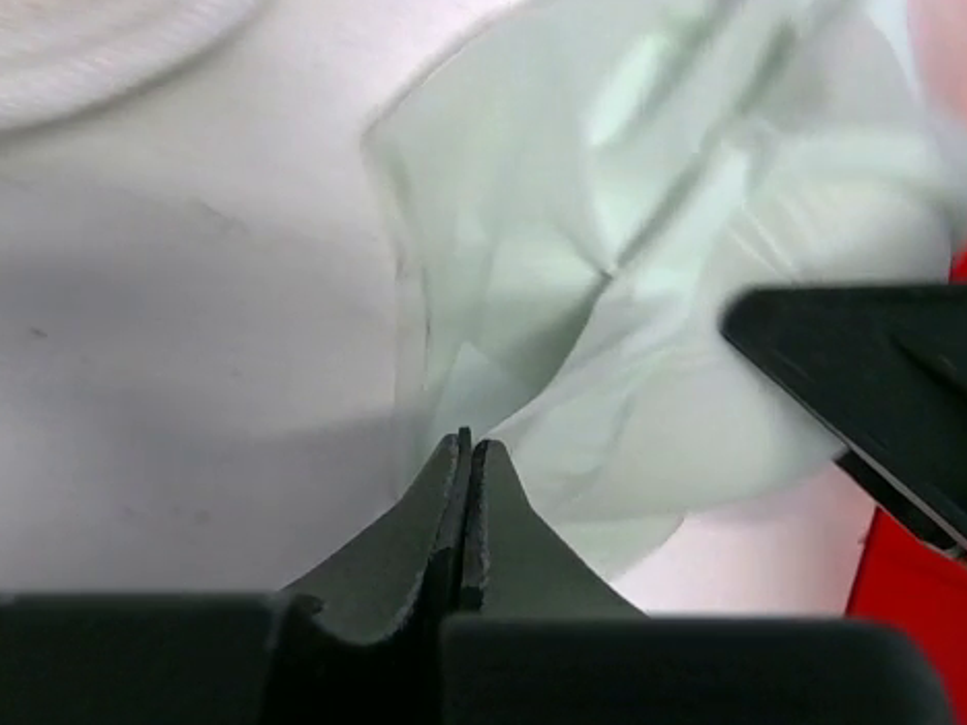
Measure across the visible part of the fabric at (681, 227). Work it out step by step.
Physical size ≈ 14.6 cm
Endpoints: (414, 406), (916, 72)
Size in pixels = √((916 - 414)² + (406 - 72)²) = 603 px
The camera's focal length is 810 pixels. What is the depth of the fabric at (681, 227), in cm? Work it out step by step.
Distance = focal length · physical size / size in pixels = 810 · 14.6 / 603 = 19.6 cm
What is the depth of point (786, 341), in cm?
17.9
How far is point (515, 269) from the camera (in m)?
0.180
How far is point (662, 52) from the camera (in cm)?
19.0
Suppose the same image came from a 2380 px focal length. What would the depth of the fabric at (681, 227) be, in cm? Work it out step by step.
Distance = focal length · physical size / size in pixels = 2380 · 14.6 / 603 = 57.6 cm
